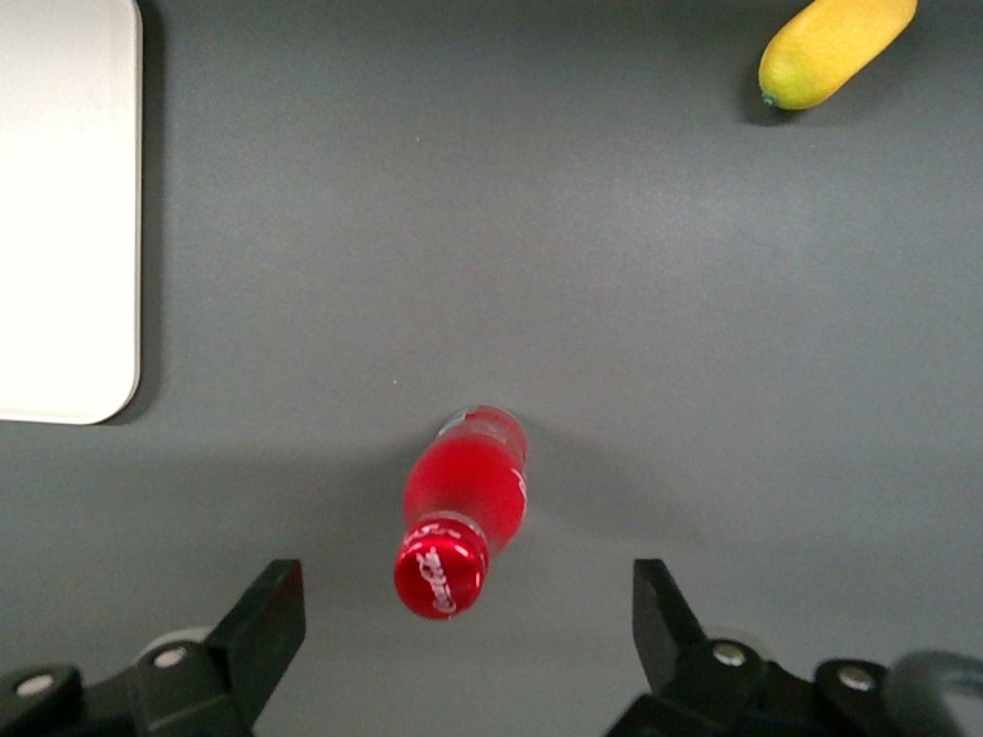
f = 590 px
Query: Relative to the gripper, where exactly is the tray at column 62, row 215: left/right, above/below, ahead/behind? Round it. Use a full sentence.
Result: The TCP reaches the tray at column 62, row 215 after a tool-frame translation of 25 cm to the left, 12 cm up and 21 cm forward.
Query: From fingertips to the coke bottle at column 463, row 515, what's the distance? Round it. Use a full sentence.
Result: The coke bottle at column 463, row 515 sits 3 cm from the gripper's fingertips.
